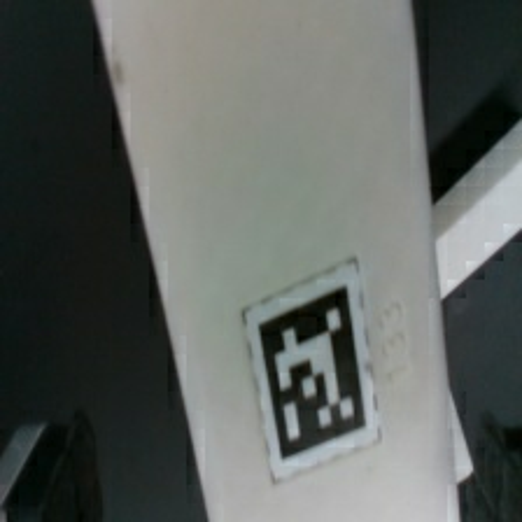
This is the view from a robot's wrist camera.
the square tag at (308, 346) grasp width: 2.5 centimeters
sensor-to-square tag at (308, 346) distance: 8.3 centimeters
